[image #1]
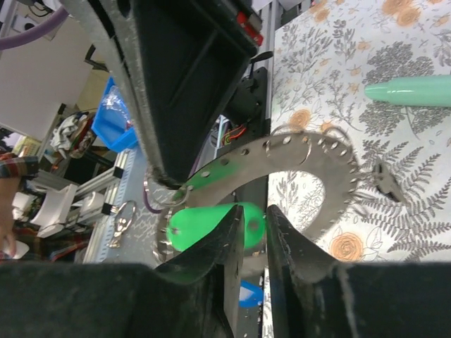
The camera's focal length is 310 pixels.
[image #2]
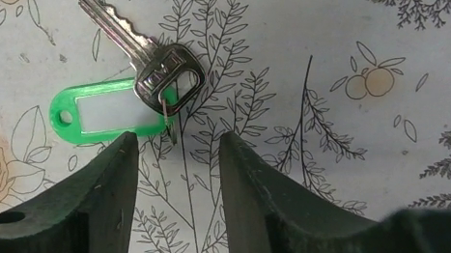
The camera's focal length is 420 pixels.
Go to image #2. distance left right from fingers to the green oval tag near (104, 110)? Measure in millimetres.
27 to the left
